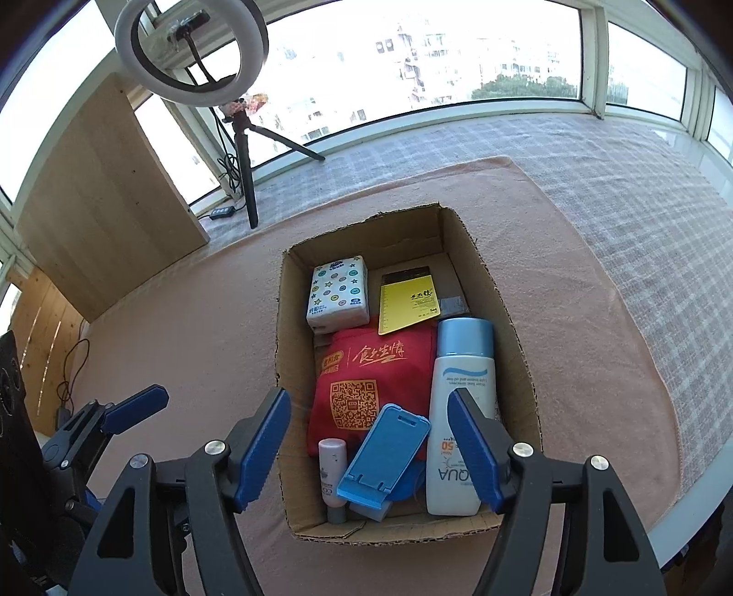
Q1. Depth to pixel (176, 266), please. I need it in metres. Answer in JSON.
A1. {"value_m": 0.455}

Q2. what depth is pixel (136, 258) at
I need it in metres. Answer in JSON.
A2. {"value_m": 0.434}

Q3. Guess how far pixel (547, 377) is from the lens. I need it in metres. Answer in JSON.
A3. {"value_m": 0.203}

